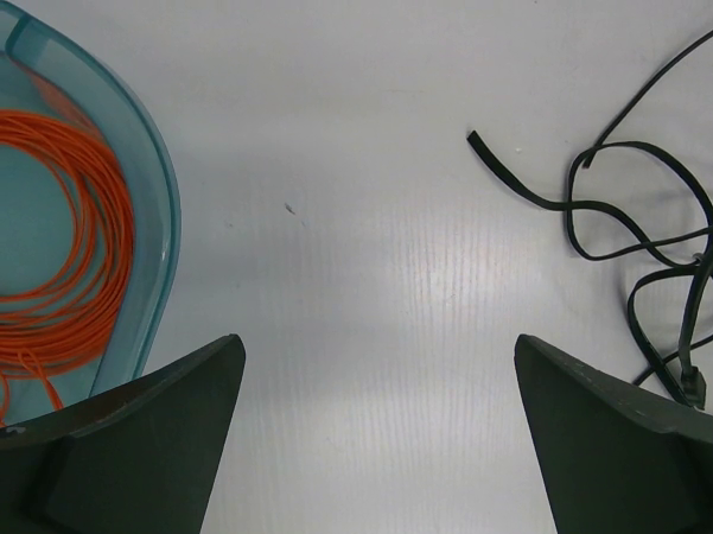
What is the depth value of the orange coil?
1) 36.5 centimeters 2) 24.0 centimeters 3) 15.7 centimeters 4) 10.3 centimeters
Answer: 2) 24.0 centimeters
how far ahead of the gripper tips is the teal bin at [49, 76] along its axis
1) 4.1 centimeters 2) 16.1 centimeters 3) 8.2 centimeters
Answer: 3) 8.2 centimeters
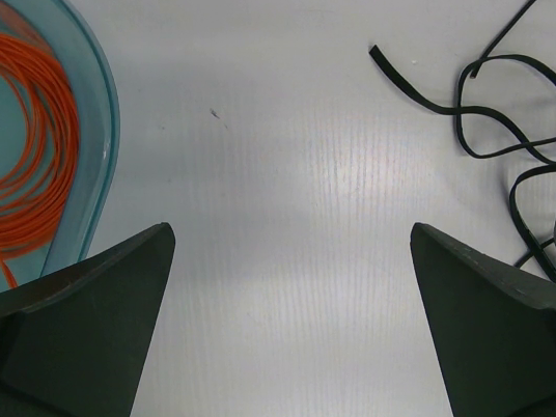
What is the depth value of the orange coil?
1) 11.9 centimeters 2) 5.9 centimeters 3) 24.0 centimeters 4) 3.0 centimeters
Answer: 3) 24.0 centimeters
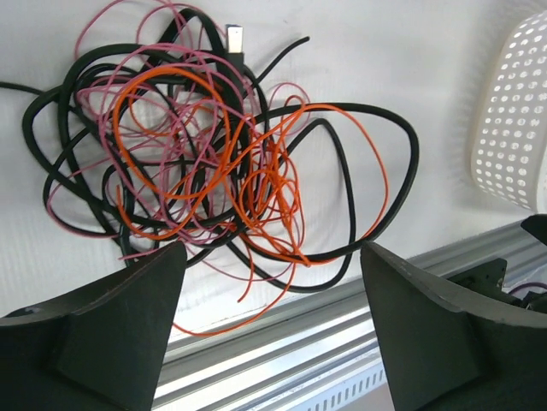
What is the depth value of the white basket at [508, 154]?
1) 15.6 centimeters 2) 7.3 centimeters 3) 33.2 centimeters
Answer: 3) 33.2 centimeters
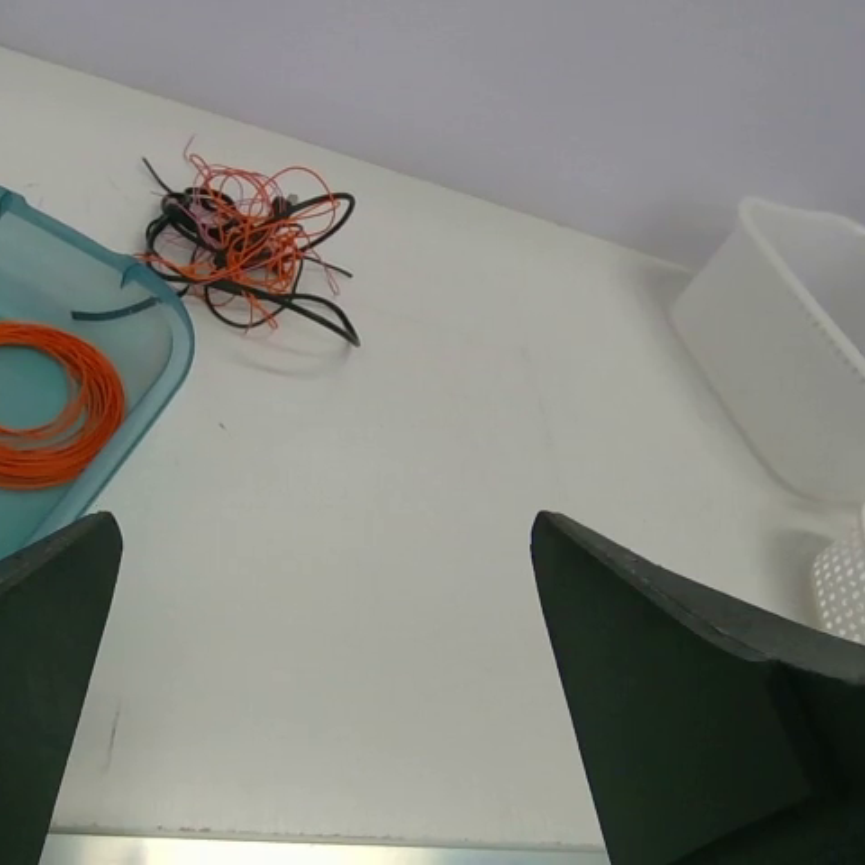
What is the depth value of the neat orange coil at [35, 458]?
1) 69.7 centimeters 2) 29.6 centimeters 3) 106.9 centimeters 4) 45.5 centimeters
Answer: 4) 45.5 centimeters
